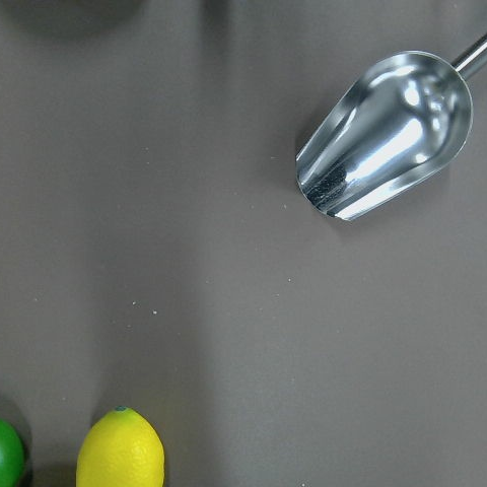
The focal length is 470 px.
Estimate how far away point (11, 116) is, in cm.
39.3
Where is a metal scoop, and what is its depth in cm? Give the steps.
Pixel: (386, 133)
Edge pixels: (388, 56), (467, 135)
Size in pixels = sqrt((467 - 388)**2 + (135 - 56)**2) = 112 px
True size ~ 8.8 cm
Depth = focal length * true size / size in pixels = 470 * 8.8 / 112 = 36.9 cm
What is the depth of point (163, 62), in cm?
39.6
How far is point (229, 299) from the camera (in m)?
0.404
